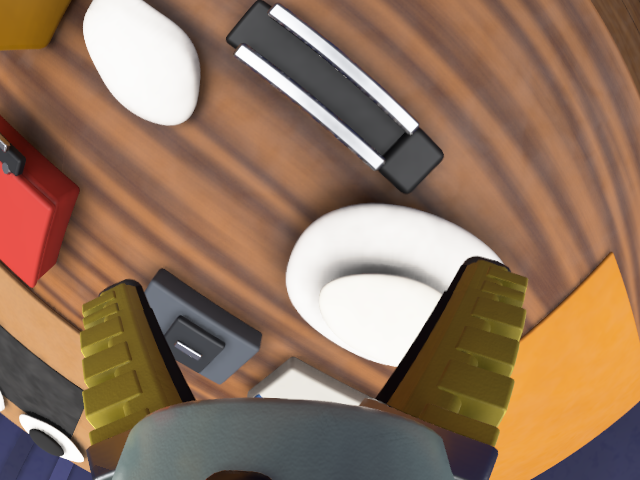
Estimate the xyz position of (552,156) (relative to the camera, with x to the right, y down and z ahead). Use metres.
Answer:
(0.207, -0.074, 0.240)

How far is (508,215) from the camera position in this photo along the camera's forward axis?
0.266 metres

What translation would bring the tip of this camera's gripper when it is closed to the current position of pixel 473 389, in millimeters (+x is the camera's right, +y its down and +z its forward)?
(39, 7, -58)

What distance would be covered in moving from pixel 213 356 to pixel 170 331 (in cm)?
4.7

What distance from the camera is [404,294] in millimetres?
223

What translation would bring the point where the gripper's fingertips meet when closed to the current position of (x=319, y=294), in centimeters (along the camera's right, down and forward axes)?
(0.7, 1.4, 11.5)

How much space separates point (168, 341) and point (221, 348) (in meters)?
0.053

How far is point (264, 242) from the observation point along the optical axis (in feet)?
0.904

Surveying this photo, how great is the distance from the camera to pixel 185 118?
0.718 feet

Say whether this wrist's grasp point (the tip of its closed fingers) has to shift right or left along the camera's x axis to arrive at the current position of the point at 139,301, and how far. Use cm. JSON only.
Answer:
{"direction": "left", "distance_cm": 5.2}

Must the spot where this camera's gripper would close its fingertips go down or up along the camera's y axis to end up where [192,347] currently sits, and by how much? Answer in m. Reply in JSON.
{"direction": "down", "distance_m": 0.077}

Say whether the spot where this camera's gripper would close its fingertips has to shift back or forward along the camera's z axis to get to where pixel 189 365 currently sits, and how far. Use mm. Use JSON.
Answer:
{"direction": "forward", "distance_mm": 181}

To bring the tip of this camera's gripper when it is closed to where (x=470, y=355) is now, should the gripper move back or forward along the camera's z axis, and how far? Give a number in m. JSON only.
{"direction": "back", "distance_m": 0.049}

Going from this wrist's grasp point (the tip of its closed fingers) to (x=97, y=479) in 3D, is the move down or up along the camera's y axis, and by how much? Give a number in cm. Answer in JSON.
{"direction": "down", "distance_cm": 2.0}

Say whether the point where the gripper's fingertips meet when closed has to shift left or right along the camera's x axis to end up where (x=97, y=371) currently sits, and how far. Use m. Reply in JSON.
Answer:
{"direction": "left", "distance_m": 0.048}

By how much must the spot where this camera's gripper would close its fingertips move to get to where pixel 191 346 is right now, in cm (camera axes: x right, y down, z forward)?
(-11.3, 7.6, 16.9)

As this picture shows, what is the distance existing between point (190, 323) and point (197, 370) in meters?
0.061

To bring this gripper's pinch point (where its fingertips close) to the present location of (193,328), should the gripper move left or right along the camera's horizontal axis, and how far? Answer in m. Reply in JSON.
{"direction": "left", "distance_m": 0.105}

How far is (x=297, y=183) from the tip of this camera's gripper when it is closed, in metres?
0.153

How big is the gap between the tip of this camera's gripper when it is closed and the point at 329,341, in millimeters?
226
